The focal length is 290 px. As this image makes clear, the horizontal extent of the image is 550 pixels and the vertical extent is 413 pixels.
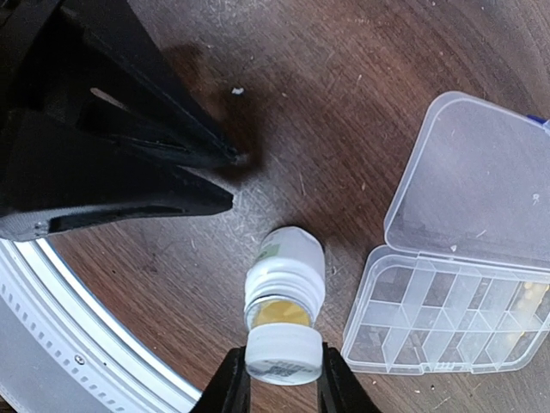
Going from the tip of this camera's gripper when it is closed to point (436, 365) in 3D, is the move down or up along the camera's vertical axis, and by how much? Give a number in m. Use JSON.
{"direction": "down", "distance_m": 0.033}

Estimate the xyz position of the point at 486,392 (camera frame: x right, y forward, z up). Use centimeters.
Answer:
(15.8, 15.0, -14.3)

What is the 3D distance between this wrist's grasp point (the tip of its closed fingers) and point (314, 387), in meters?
0.09

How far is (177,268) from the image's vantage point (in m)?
0.14

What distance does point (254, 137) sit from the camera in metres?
0.12

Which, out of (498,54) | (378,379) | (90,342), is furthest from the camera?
(90,342)

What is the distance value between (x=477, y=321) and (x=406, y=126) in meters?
0.10

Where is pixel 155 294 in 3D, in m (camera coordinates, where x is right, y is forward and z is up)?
(-0.069, 0.149, -0.051)

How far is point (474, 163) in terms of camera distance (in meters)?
0.11

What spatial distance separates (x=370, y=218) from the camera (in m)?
0.12

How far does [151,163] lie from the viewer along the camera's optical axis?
6.8 cm

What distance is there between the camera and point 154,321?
0.16 m

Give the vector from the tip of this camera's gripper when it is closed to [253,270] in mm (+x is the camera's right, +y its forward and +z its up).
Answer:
(-11, 10, 31)

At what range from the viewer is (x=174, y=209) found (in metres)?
0.09

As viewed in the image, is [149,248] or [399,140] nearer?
[399,140]

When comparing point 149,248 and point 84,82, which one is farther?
point 149,248

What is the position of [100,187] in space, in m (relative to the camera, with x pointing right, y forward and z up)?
(-0.037, 0.053, 0.004)

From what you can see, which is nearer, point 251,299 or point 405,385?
point 251,299

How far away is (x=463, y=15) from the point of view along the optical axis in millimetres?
91

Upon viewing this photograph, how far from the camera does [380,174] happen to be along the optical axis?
11.7cm

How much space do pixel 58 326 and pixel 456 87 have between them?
11.93 inches

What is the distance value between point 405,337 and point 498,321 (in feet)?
0.18

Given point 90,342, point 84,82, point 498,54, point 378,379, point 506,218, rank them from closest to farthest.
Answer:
point 84,82 → point 498,54 → point 506,218 → point 378,379 → point 90,342

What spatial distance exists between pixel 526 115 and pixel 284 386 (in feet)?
0.67

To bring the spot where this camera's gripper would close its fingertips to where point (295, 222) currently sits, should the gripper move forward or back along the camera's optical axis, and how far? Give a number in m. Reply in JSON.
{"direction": "forward", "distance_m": 0.035}

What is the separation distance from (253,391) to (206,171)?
14.3 cm

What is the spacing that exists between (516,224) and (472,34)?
9.4 centimetres
